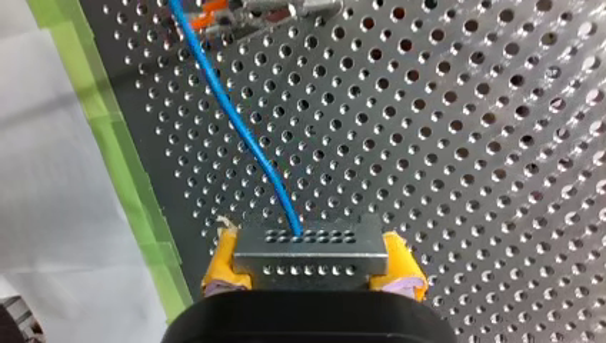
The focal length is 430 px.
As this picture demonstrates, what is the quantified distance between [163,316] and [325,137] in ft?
0.91

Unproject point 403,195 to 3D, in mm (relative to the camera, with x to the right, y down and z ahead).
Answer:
(74, 9, 321)

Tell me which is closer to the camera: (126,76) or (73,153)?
(126,76)

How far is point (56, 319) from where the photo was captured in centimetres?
55.2

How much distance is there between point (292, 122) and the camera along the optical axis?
0.33m

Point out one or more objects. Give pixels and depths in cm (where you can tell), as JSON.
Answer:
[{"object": "perforated table", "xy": [463, 143], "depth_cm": 29.3}, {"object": "blue cable", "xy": [243, 135]}, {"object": "grey metal connector", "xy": [310, 247]}]

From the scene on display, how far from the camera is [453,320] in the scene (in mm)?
351

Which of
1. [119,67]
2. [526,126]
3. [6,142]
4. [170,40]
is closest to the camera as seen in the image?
[526,126]

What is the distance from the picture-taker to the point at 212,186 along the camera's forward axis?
37.1 cm

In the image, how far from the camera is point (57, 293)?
52.5cm

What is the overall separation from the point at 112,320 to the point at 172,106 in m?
0.29

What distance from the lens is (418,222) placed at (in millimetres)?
326

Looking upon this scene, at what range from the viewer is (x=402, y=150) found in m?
0.31

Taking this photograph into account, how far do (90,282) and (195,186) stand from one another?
210 mm

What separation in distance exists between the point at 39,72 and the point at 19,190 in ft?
0.51

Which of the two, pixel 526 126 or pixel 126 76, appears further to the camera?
pixel 126 76

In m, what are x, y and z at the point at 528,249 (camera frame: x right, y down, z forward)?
(0.160, 0.047, 0.309)

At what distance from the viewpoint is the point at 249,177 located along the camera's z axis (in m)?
0.36
